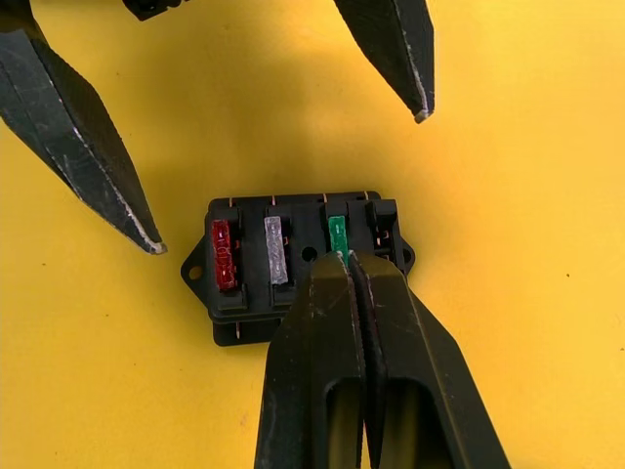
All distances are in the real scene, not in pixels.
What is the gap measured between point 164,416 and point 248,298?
5.0 centimetres

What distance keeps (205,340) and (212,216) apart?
0.044 metres

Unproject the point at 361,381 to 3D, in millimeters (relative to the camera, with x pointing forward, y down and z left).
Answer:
(57, 22, -7)

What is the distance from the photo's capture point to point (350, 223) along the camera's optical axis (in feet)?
0.401

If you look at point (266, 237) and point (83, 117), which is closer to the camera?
point (83, 117)

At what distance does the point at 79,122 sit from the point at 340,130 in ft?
0.310

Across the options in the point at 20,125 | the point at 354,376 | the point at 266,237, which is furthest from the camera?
the point at 266,237

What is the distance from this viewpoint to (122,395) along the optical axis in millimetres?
124

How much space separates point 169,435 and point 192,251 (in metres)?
0.060

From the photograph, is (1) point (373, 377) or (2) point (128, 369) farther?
(2) point (128, 369)

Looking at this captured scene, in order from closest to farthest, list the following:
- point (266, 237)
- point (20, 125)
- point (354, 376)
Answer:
point (354, 376) → point (20, 125) → point (266, 237)

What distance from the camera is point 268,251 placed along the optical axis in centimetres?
11.9

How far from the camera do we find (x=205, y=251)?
132mm

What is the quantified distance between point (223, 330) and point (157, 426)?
0.038 m

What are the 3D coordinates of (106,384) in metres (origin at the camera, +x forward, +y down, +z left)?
(0.125, 0.050, 0.068)

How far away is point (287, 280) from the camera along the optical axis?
117 mm

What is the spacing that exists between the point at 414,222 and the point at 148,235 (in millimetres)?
94

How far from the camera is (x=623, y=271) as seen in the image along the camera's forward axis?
0.139 meters

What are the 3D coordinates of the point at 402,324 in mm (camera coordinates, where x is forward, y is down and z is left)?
(66, 16, -16)

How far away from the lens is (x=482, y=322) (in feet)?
0.440

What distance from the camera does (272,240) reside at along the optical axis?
0.388 feet

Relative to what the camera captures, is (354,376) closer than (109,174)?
Yes

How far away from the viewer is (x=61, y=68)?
3.25 inches
